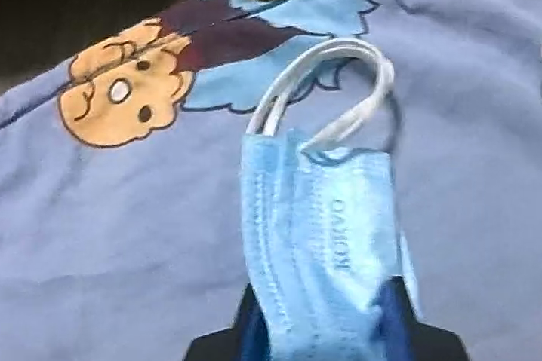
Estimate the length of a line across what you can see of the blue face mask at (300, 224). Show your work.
Actual span ≈ 4.4 cm
Edges: (242, 230), (395, 215)
Span in the image = √((395 - 242)² + (230 - 215)²) = 154 px
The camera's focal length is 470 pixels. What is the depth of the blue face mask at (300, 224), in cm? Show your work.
Depth = focal length · actual span / span in the image = 470 · 4.4 / 154 = 13.4 cm
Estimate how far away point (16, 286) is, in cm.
13.1
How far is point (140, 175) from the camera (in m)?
0.150
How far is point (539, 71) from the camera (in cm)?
16.8
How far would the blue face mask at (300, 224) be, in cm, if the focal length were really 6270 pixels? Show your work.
Depth = focal length · actual span / span in the image = 6270 · 4.4 / 154 = 179.1 cm
